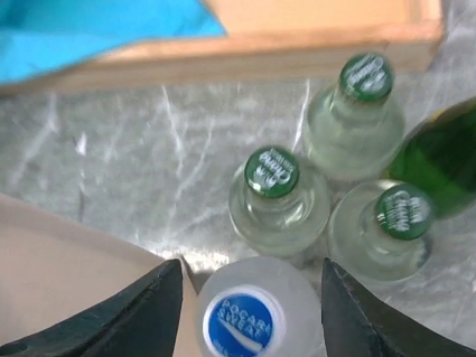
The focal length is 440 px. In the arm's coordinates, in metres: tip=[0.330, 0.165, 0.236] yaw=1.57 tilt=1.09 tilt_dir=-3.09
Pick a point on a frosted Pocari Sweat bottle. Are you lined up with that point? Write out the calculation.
Frosted Pocari Sweat bottle: at (253, 318)
Where the gripper would land if lowered vertically: (257, 276)
Error right in the image: about 0.000 m
Error up in the image: about -0.016 m
Image right, in the arm's axes = (cos(yaw), sin(yaw)) = (cos(1.57), sin(1.57)) = (0.001, 1.000)
Image up, in the arm's axes = (-sin(yaw), cos(yaw)) = (-1.000, 0.001)
Move = error right * image right + error up * image up = 0.000 * (0.001, 1.000) + (-0.016) * (-1.000, 0.001) = (0.016, 0.000) m
New position = tip + move = (0.330, 0.165) + (0.016, 0.000) = (0.346, 0.165) m
Length of the move = sqrt(0.016^2 + 0.000^2) = 0.016 m
Lined up (within 0.02 m)? 0.016 < 0.02, so yes
